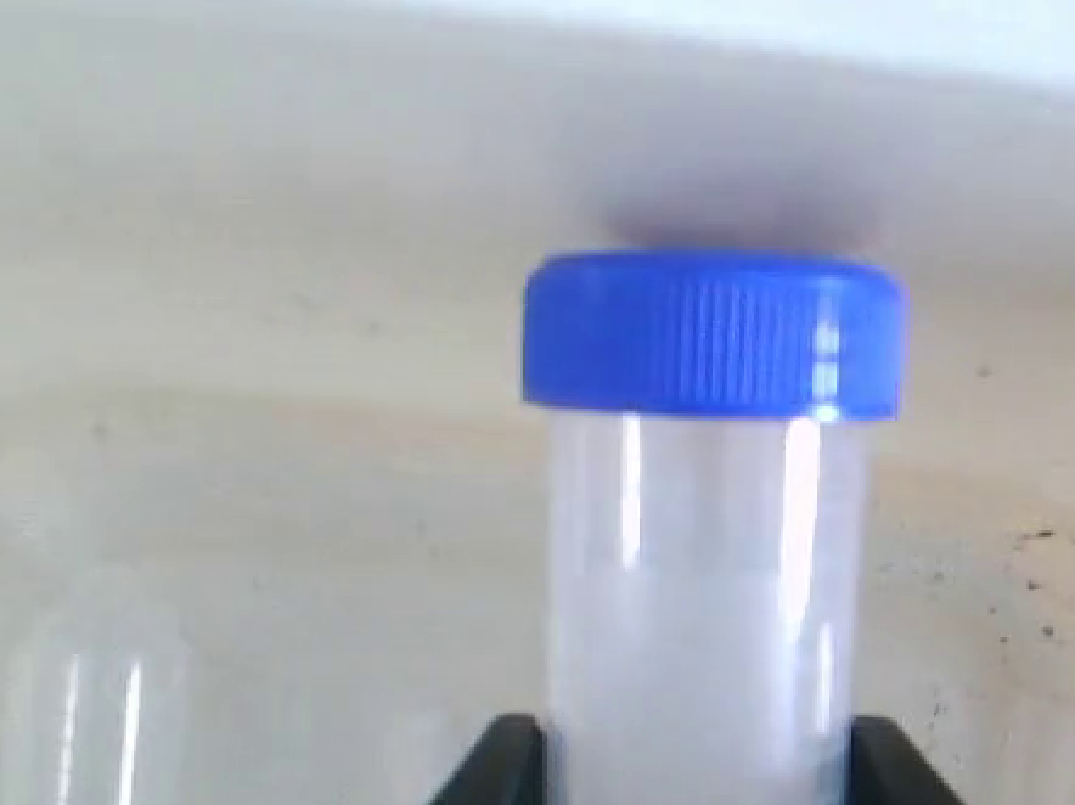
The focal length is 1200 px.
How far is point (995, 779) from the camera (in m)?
0.221
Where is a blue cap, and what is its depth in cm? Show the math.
Location: (713, 334)
Edges: (712, 419), (715, 252)
Size in the image = √((715 − 712)² + (419 − 252)²) = 167 px
True size ≈ 1.3 cm
Depth = focal length × true size ÷ size in the image = 1200 × 1.3 ÷ 167 = 9.3 cm
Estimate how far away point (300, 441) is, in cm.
22.5
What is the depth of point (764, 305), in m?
0.089
